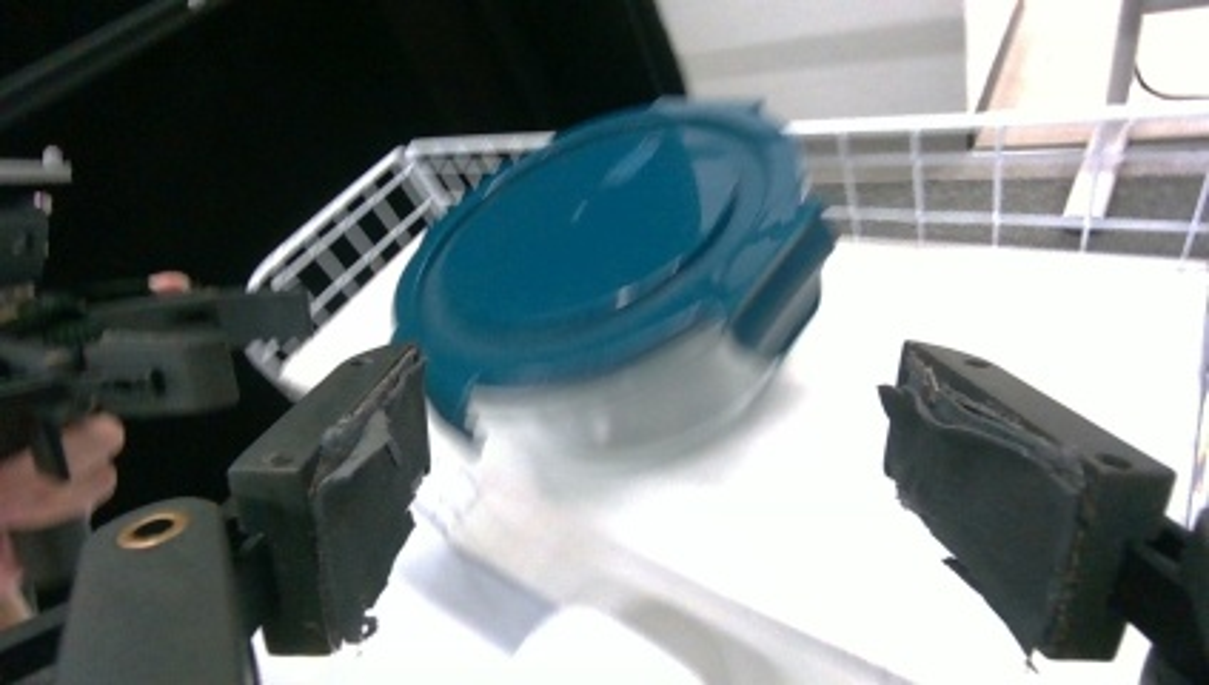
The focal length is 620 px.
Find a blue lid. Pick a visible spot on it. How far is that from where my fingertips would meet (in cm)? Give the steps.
Where the fingertips would meet: pixel (652, 378), depth ≈ 11.2 cm
Blue lid: pixel (642, 235), depth ≈ 19.2 cm
Ahead = object depth − fingertip depth = 19.2 − 11.2 = 8.0 cm
Right of the fingertips ≈ 0.3 cm
Down from the fingertips ≈ -3.9 cm
Distance = √(ahead² + right² + down²) = √(8.0² + 0.3² + (-3.9)²) = 8.9 cm
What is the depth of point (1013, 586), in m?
0.074
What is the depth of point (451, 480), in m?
0.516
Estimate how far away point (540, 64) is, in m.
1.450
